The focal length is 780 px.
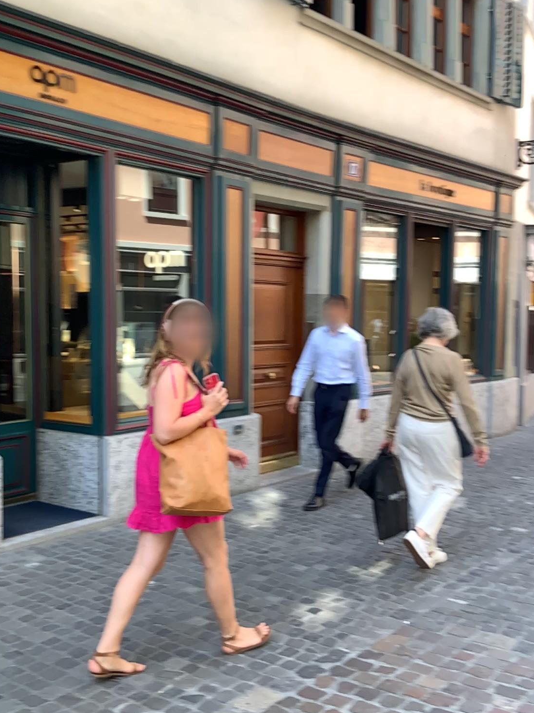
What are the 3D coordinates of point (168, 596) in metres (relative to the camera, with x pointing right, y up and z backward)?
(-0.55, -1.33, -4.31)

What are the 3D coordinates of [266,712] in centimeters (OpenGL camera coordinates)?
(0, -142, -308)

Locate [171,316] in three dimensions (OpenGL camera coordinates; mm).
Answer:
(-425, 179, -3490)

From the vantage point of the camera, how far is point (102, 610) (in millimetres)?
4094

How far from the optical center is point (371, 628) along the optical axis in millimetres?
3917

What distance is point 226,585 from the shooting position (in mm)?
3587

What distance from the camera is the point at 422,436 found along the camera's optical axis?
4886 mm

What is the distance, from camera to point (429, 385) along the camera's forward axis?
4.85 metres

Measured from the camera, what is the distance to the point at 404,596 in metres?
4.38

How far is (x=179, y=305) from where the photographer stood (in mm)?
3450

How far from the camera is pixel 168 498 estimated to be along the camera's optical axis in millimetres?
3290

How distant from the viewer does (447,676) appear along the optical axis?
3378 mm

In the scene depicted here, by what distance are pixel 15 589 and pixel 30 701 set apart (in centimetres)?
126

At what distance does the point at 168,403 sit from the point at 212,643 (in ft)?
4.01

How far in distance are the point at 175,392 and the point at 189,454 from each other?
0.96ft
